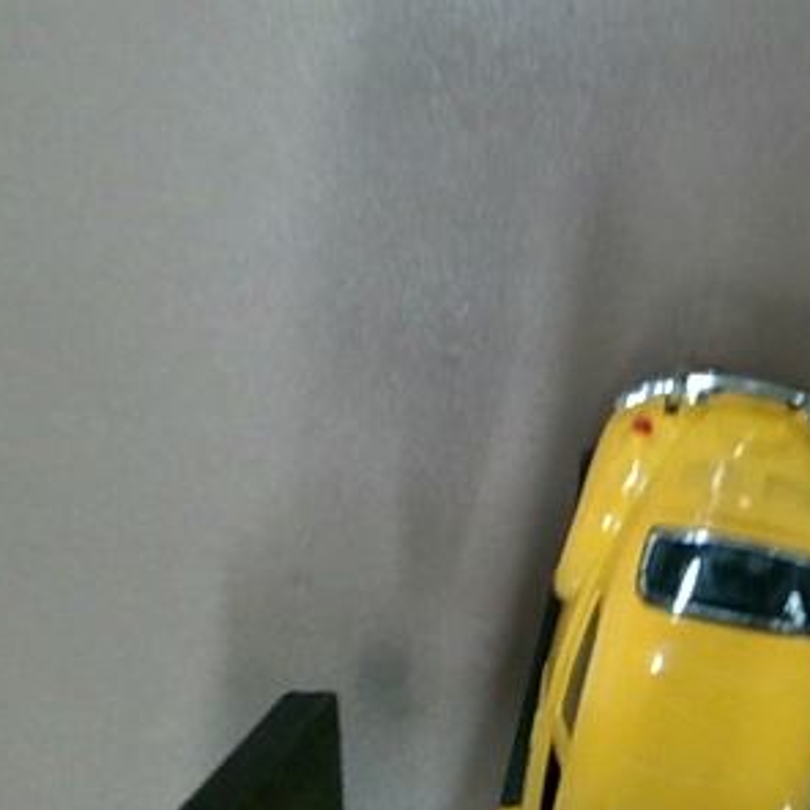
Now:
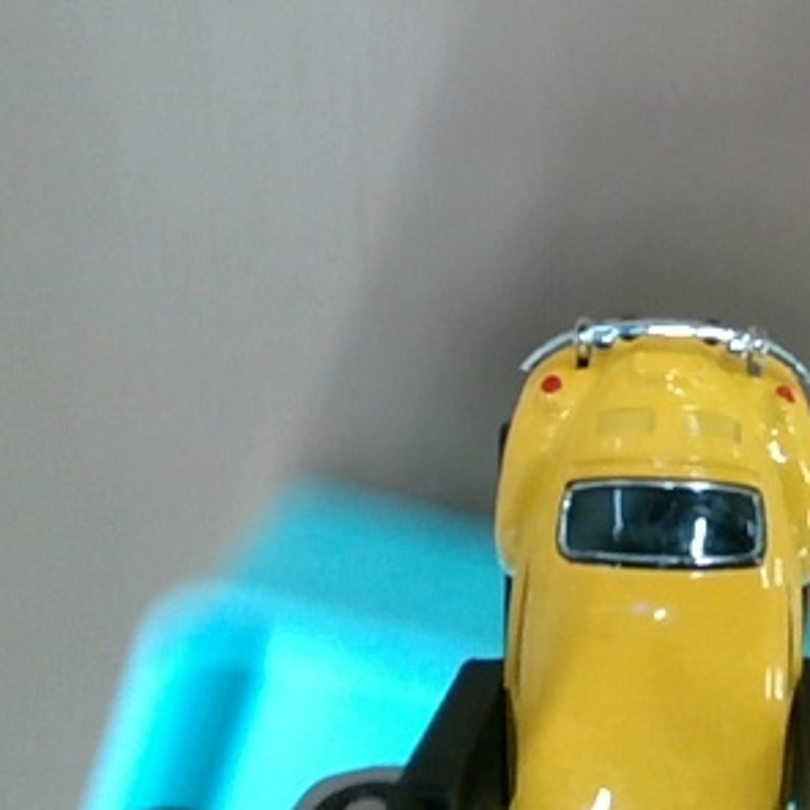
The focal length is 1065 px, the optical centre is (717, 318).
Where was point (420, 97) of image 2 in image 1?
[561, 335]
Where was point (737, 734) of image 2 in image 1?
moved
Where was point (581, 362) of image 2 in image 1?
moved
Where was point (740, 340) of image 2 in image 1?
moved
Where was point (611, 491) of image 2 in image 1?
moved
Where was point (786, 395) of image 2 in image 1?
moved
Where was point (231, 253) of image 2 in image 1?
[250, 644]
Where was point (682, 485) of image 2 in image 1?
moved
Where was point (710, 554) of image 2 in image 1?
moved
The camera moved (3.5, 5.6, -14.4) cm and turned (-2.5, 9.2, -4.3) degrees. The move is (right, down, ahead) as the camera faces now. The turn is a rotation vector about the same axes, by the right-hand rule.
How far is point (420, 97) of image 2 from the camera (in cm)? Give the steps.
Same point in image 1: (561, 335)
Lens distortion: small
With the camera's turn undone = (561, 335) rotated by (2.5, -9.2, 4.3) degrees = (381, 269)
Shift in y = 269 − 97 = 172 px
Pixels from centre = 269 − 318 = -49 px
Depth = (focal length × move down − pixels from centre × move ahead) / shift = (1065 × 5.6 − (-49) × (-14.4)) / 172 = (5964 − 705.6) / 172 = 5258.4 / 172 = 30.6 cm
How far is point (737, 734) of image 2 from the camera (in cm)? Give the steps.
Same point in image 1: it moved, so can't triangulate
Depth ≈ 13.9 cm
